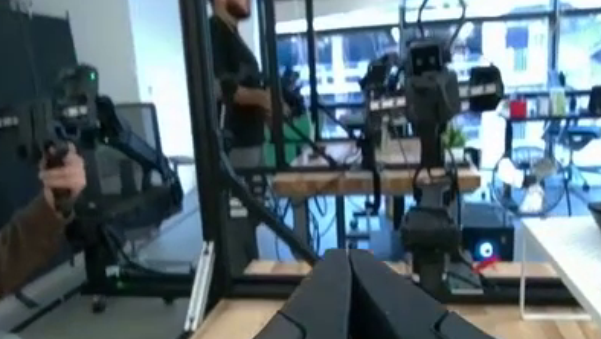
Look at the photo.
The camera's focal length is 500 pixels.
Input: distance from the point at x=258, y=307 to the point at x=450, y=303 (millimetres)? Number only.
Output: 317
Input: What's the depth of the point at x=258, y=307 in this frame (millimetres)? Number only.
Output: 830
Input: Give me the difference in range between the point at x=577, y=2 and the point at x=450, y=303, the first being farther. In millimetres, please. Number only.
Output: 3570
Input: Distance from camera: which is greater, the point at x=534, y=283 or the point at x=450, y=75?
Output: point at x=534, y=283
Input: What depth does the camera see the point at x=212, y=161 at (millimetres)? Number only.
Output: 834
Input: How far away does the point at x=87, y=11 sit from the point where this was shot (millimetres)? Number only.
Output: 3453
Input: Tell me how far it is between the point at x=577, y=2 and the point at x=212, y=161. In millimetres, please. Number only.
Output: 4614
